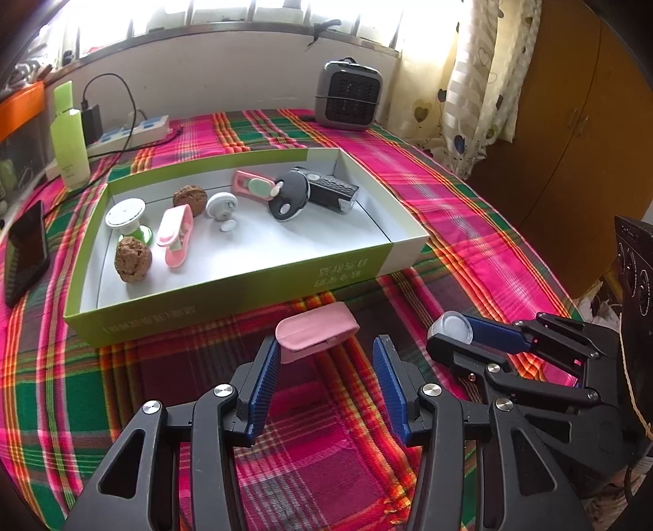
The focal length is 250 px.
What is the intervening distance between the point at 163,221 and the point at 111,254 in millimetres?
60

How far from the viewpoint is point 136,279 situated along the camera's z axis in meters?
0.13

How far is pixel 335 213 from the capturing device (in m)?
0.22

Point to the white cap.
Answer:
(451,327)

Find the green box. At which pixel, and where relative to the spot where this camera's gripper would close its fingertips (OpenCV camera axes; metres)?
(229, 294), offset (-0.050, -0.026, -0.008)

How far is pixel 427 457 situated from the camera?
0.05m

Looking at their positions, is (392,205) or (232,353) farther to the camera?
(392,205)

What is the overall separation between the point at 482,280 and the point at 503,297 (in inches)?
1.13

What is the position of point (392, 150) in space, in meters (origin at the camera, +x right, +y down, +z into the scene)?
(0.113, -0.218, 0.382)

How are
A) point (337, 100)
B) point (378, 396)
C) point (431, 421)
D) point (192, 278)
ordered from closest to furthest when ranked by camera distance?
point (431, 421) → point (378, 396) → point (192, 278) → point (337, 100)

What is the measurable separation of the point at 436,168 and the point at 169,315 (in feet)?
1.41

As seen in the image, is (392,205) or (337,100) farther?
(337,100)

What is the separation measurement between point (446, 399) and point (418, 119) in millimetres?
757

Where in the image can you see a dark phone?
(27, 253)

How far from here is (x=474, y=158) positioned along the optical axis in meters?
0.77

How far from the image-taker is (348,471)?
9.7cm

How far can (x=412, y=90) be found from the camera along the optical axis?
1.774 ft

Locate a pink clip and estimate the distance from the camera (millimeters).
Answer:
[316, 329], 120 millimeters

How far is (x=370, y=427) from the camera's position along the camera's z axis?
0.375 ft

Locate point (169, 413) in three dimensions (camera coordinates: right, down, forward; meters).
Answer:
(-0.053, 0.046, 0.064)

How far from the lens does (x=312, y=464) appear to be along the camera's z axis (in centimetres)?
9.7
